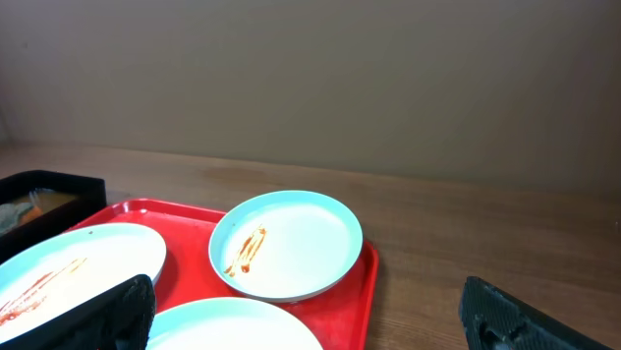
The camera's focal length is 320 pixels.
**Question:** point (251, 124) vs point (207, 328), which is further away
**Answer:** Point (251, 124)

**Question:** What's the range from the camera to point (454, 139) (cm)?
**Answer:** 57.2 centimetres

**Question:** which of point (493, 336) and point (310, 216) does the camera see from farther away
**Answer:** Point (310, 216)

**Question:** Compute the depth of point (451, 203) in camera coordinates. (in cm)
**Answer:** 52.1 centimetres

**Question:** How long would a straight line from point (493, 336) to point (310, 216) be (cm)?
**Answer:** 36.5 centimetres

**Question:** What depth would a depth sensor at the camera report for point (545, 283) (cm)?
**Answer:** 35.6 centimetres

